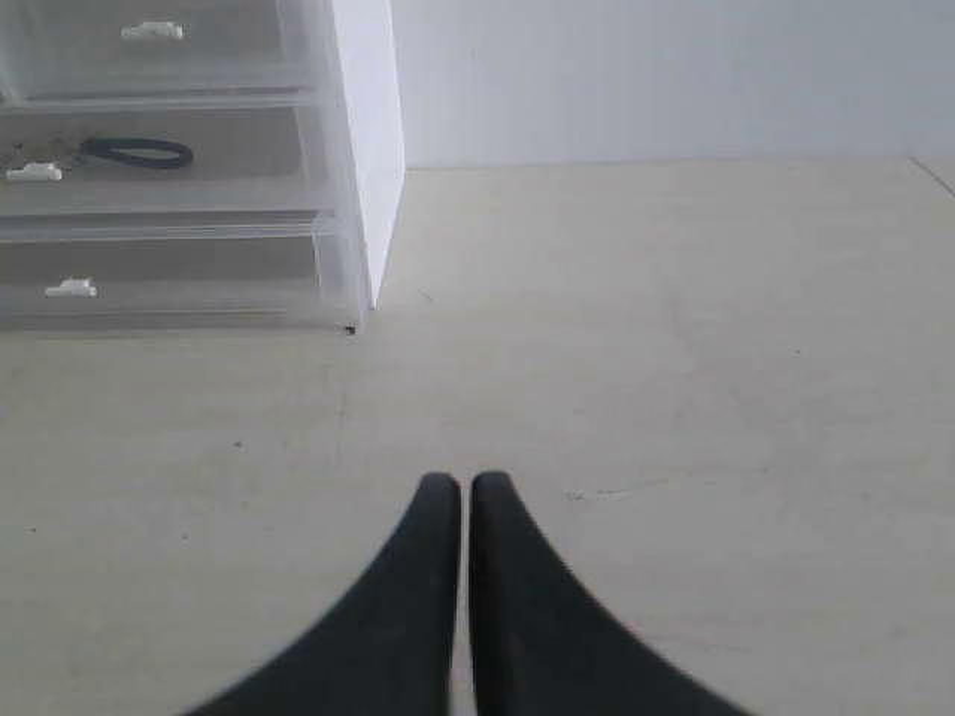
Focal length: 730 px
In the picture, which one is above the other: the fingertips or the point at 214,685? the fingertips
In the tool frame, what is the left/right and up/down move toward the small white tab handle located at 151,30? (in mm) 158mm left, 81mm up
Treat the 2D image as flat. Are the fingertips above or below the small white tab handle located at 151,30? below
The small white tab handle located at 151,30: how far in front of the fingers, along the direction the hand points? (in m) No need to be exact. ~0.30m
